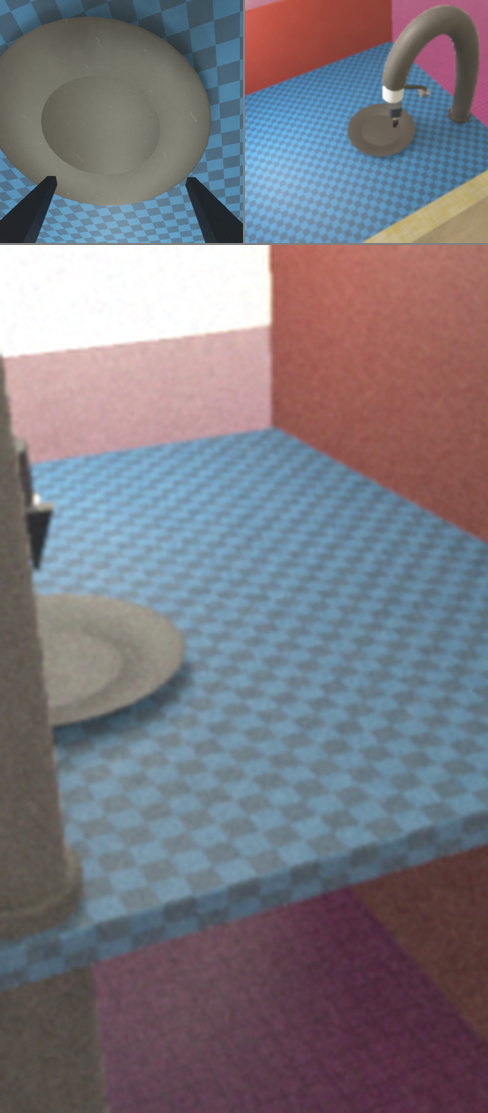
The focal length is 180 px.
1. I'd like the distance from the camera to the plate at x=99, y=110. Answer in a sentence.
The estimated depth of the plate at x=99, y=110 from the camera is 0.222 meters.
2. Point x=120, y=83 further away than point x=240, y=137? (Y/N)
N
3. How far would I have to move to get from the plate at x=99, y=110 to point x=206, y=29 in a straight line? Answer in a sentence.
Going straight from the plate at x=99, y=110 to point x=206, y=29 covers 0.141 meters.
